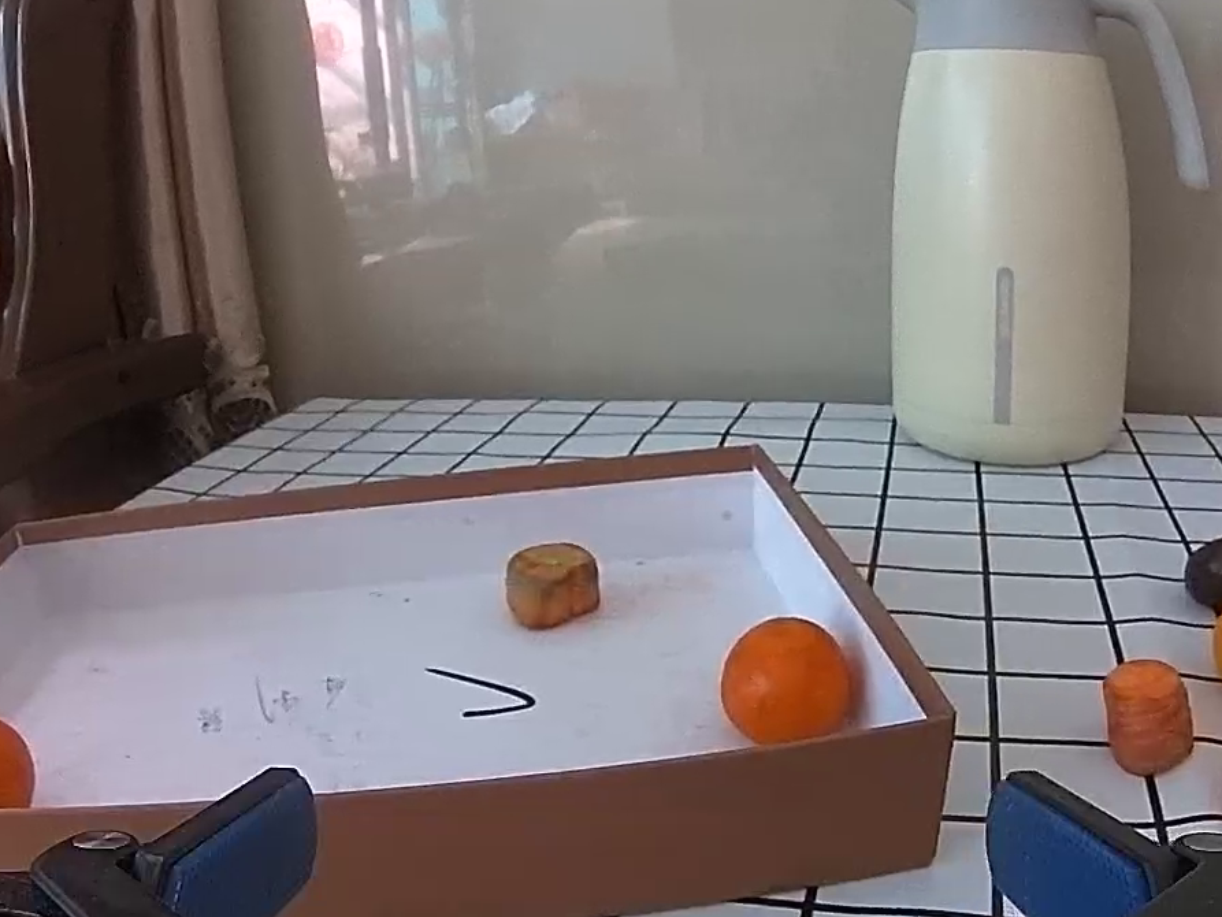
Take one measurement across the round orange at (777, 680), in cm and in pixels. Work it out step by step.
Actual size ≈ 3.8 cm
Edges: (720, 680), (854, 680)
Size in the image = 854 - 720 = 134 px
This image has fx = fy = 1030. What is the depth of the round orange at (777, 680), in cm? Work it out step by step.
Depth = focal length × actual size / size in the image = 1030 × 3.8 / 134 = 29.2 cm
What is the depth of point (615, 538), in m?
0.414
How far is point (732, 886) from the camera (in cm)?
23.6
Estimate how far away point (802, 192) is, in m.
0.611
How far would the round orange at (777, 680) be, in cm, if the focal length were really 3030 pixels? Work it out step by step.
Depth = focal length × actual size / size in the image = 3030 × 3.8 / 134 = 85.9 cm
